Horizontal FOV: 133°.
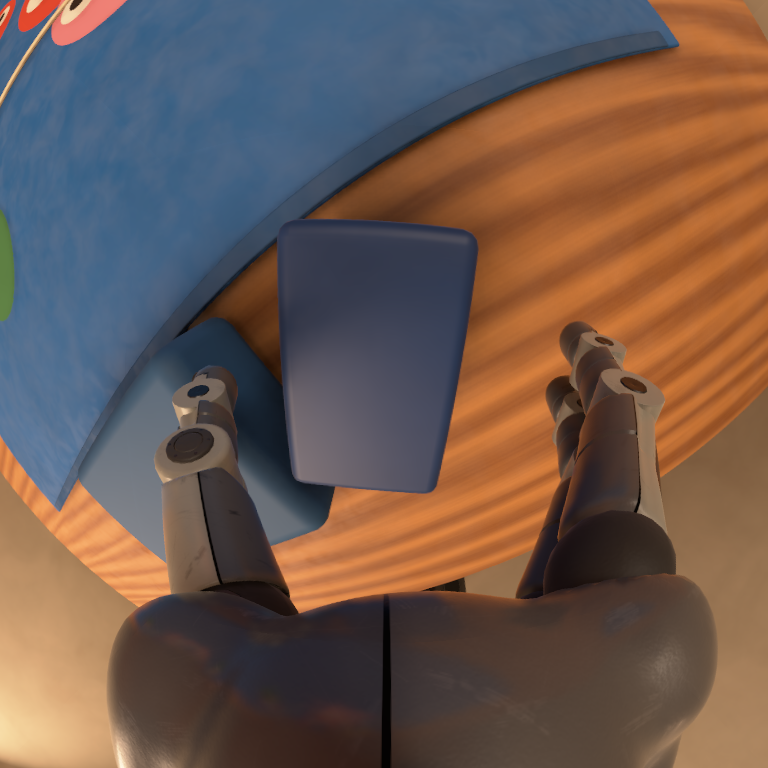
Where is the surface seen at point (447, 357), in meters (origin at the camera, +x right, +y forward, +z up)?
(0.029, 0.149, 0.012)

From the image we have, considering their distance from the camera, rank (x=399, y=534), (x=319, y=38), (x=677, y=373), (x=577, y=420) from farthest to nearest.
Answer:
(x=399, y=534), (x=677, y=373), (x=319, y=38), (x=577, y=420)

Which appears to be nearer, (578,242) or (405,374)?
(405,374)

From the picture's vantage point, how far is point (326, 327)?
14.5cm

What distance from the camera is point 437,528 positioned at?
0.36 m

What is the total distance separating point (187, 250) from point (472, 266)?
22.7 centimetres

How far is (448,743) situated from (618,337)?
321 millimetres

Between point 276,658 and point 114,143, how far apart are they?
0.37 m

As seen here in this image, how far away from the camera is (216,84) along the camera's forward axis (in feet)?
0.52

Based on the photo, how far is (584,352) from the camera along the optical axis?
115 millimetres

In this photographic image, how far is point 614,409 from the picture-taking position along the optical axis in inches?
2.76

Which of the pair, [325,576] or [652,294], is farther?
[325,576]

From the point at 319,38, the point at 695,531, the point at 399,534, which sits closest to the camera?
the point at 319,38

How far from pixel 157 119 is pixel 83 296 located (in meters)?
0.20

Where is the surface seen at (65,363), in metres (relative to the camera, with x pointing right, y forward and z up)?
(-0.402, 0.277, 0.026)

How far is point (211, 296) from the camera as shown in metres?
0.24

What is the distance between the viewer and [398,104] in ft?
0.56

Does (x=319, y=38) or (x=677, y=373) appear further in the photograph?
(x=677, y=373)

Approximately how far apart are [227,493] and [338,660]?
0.07m

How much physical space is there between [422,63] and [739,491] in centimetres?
175.2

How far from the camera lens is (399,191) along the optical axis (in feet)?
0.69

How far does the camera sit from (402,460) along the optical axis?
177 mm

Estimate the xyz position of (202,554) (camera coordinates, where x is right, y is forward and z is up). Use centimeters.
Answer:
(-4.2, 6.1, -3.9)
